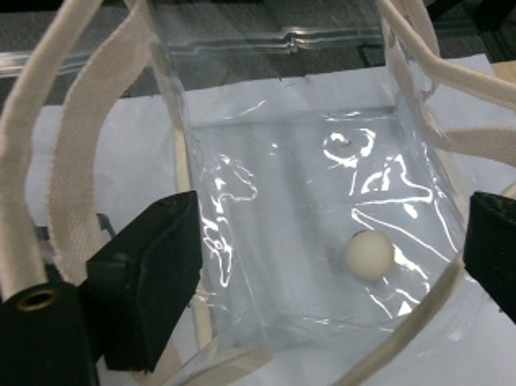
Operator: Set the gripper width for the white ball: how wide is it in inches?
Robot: 1.5 inches
